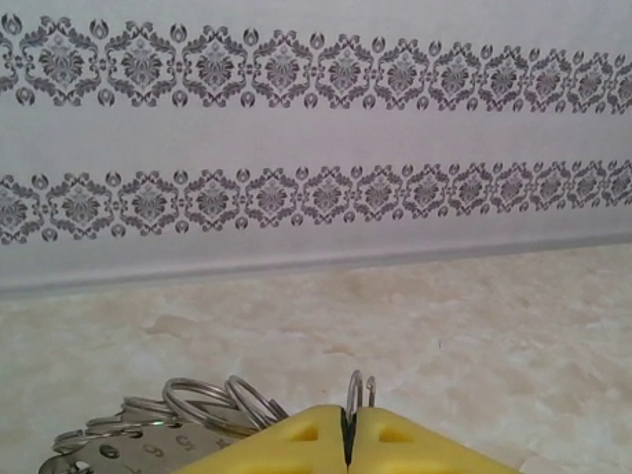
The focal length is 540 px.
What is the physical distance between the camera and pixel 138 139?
1.608ft

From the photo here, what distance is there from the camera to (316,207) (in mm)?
585

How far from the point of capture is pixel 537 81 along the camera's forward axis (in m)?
0.577

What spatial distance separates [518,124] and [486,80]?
0.249 feet

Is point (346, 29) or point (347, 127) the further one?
point (347, 127)

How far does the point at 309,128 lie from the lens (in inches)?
20.96

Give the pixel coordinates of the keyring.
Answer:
[357, 389]

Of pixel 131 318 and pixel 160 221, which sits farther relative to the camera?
pixel 160 221

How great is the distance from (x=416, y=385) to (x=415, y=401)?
0.060 ft

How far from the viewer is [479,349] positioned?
1.678ft

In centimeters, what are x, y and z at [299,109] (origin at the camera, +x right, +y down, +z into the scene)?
(-1.5, -12.1, 51.8)

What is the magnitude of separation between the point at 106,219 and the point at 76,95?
121mm

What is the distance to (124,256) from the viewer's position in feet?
1.809

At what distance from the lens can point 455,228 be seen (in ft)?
2.166

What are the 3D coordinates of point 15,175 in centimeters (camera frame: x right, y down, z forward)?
(-25.8, -5.3, 47.7)

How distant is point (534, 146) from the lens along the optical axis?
62.7cm

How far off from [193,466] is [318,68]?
0.467 meters

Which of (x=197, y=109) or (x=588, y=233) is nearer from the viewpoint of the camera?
(x=197, y=109)
